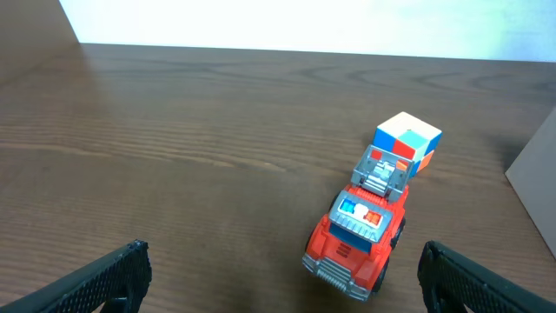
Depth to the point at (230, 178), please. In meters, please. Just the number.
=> 0.321
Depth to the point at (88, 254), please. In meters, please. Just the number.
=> 0.253
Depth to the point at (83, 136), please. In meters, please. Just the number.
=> 0.384
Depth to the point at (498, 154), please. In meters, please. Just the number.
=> 0.344
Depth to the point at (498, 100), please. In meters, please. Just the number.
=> 0.437
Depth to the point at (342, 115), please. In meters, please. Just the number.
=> 0.411
